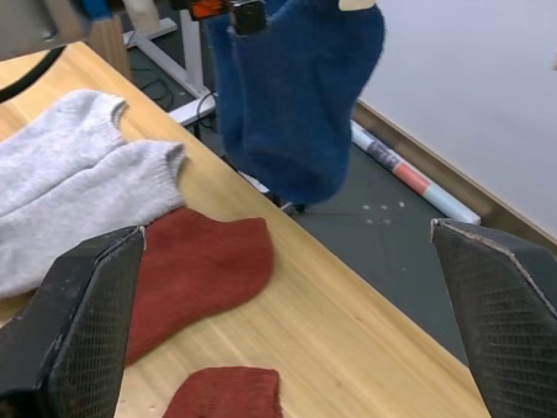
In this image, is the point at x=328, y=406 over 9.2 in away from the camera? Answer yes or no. Yes
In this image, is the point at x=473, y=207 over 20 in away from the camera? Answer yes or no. Yes
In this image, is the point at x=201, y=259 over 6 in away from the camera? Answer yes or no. Yes
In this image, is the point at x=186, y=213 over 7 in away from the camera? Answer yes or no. Yes
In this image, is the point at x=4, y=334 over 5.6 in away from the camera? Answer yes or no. No
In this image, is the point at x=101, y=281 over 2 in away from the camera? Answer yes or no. Yes
